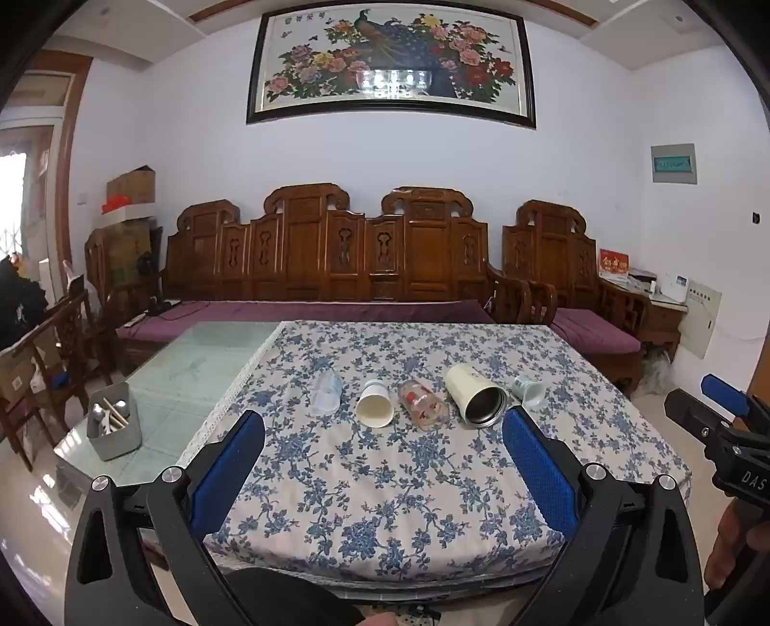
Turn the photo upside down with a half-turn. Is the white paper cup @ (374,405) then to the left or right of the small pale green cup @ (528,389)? right
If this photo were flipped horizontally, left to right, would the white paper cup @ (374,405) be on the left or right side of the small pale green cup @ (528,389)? right
